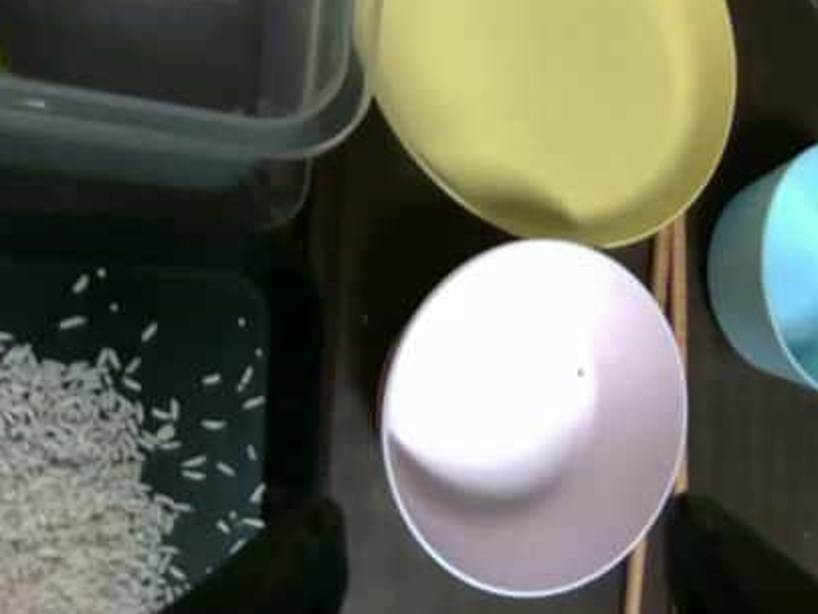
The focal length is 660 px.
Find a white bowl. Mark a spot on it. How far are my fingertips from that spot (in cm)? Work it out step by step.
Where the fingertips would meet: at (495, 524), depth ≈ 9.5 cm
White bowl: at (534, 378), depth ≈ 27.3 cm
Ahead = object depth - fingertip depth = 27.3 - 9.5 = 17.8 cm
Right of the fingertips ≈ 1.4 cm
Down from the fingertips ≈ 0.2 cm
Distance = sqrt(ahead^2 + right^2 + down^2) = sqrt(17.8^2 + 1.4^2 + 0.2^2) = 17.9 cm
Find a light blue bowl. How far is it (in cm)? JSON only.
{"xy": [816, 253], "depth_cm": 35.0}
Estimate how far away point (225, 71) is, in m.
0.224
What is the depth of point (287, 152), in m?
0.139
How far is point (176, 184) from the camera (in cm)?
21.0
